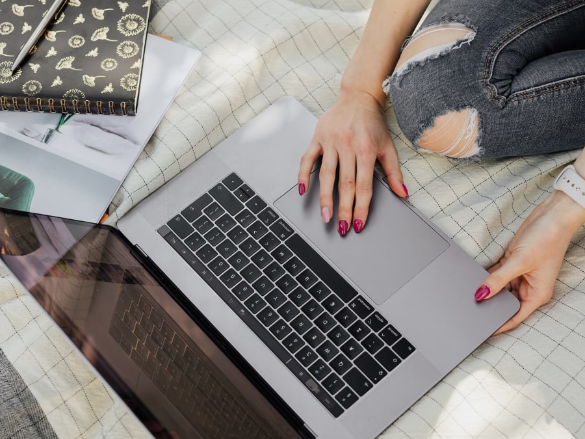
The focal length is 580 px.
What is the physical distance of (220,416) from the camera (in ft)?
2.50

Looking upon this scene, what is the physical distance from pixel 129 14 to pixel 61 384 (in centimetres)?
65

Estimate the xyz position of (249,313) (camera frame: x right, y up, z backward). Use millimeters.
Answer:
(-63, -138, -861)

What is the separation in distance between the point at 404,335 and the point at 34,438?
1.79ft

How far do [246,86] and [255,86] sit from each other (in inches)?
0.8

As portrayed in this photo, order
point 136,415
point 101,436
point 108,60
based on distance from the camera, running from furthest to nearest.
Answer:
point 108,60 > point 101,436 > point 136,415

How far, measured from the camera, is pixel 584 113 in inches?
36.5

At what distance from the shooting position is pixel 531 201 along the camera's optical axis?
1.00 meters

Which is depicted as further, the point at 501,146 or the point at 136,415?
the point at 501,146

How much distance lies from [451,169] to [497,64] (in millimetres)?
190

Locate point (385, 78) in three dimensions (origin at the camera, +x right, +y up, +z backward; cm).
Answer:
(17, 25, -104)

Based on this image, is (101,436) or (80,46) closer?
(101,436)

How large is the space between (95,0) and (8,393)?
0.69 metres

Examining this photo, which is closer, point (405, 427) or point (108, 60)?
point (405, 427)

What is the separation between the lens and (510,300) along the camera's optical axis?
86 cm

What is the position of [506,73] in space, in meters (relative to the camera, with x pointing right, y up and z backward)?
(0.34, 0.23, -0.92)

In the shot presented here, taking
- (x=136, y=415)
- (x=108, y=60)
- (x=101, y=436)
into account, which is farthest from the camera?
(x=108, y=60)

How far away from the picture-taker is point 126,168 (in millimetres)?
982

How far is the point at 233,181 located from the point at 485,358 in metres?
0.47

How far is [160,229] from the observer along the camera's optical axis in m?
0.92

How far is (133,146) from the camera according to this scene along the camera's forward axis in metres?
1.00

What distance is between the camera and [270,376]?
2.71 ft

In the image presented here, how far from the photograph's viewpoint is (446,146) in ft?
3.16
